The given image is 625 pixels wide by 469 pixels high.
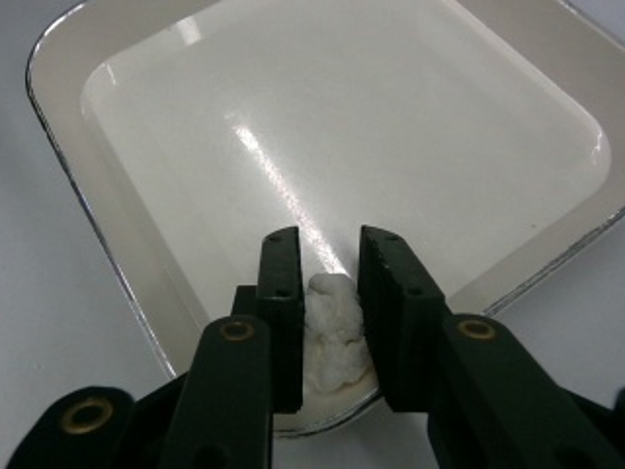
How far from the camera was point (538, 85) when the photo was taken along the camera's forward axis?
0.14 metres

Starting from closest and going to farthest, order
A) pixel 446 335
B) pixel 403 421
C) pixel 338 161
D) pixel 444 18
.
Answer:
pixel 446 335
pixel 403 421
pixel 338 161
pixel 444 18

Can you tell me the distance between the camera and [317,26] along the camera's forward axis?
0.15 meters

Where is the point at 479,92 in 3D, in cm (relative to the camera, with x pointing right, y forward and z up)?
(5.3, 13.8, 4.5)

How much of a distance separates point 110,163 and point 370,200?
8.2 cm

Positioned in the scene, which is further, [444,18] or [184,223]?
[444,18]

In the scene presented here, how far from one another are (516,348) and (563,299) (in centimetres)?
6.1

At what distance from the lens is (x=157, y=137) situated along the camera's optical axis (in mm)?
135

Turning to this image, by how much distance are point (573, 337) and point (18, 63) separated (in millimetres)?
201

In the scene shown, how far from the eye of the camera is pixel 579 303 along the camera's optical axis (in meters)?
0.11

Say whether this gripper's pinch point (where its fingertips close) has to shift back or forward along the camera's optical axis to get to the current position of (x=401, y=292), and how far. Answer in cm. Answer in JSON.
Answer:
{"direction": "back", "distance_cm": 3.9}

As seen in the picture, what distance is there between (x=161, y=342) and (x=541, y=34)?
0.15 metres

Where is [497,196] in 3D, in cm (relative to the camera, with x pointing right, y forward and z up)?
(5.3, 12.4, 1.1)

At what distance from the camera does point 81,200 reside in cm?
12.3

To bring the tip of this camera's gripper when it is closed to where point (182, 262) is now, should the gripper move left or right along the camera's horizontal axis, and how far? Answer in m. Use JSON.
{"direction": "left", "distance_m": 0.040}

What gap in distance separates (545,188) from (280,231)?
8.0cm

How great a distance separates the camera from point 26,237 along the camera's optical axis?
12.3 cm

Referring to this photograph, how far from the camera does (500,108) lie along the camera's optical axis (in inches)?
5.34

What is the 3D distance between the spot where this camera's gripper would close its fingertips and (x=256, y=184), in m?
0.03

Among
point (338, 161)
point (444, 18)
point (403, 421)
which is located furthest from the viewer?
point (444, 18)

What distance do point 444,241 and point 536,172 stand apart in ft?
0.12

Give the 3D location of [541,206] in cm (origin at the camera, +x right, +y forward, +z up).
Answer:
(6.4, 12.2, 0.8)

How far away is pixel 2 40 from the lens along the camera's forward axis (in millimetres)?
156

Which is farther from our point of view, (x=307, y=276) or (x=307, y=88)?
(x=307, y=88)

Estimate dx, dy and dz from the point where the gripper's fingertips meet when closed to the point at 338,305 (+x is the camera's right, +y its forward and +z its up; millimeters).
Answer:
(2, -21, -7)

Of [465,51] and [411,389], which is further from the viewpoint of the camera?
[465,51]

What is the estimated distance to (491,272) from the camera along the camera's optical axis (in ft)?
0.37
